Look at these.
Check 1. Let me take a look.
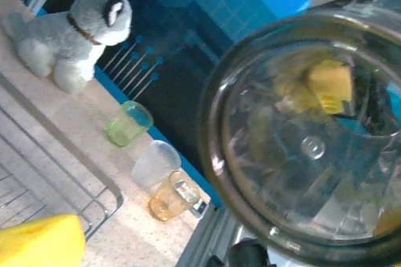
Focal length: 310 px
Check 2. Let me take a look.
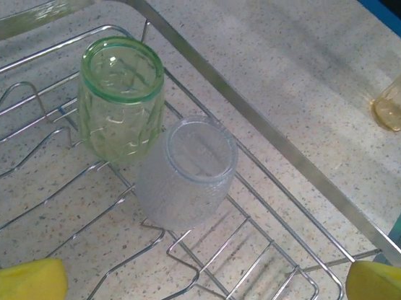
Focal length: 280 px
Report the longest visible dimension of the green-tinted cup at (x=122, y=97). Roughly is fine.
Roughly 100mm.

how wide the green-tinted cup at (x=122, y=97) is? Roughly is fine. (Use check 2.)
Approximately 59mm.

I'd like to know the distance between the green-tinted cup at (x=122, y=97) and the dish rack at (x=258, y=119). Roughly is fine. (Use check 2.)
93mm or so.

